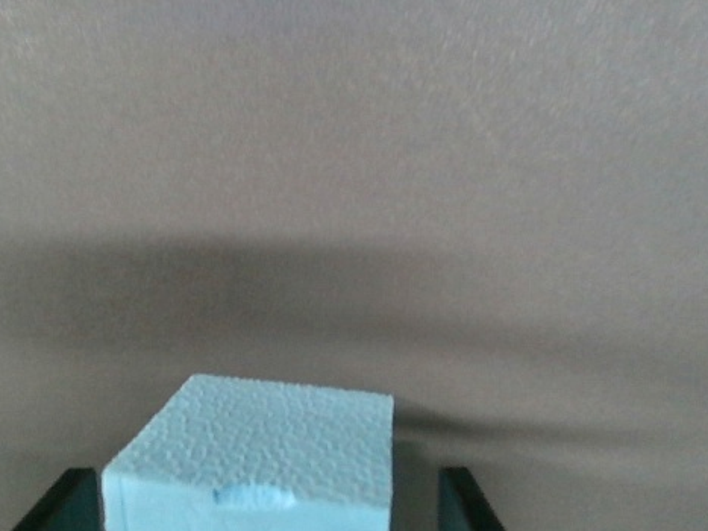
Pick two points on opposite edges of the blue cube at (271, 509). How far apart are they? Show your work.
True size: about 5.7 cm
Endpoints: (103, 509), (390, 509)
Size in pixels = 390 - 103 = 287 px
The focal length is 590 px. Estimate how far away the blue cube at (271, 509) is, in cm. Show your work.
Depth = focal length * true size / size in pixels = 590 * 5.7 / 287 = 11.7 cm
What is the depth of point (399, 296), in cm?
16.0
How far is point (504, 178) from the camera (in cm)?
15.1
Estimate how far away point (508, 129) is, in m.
0.149
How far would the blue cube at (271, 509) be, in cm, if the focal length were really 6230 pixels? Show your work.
Depth = focal length * true size / size in pixels = 6230 * 5.7 / 287 = 123.7 cm
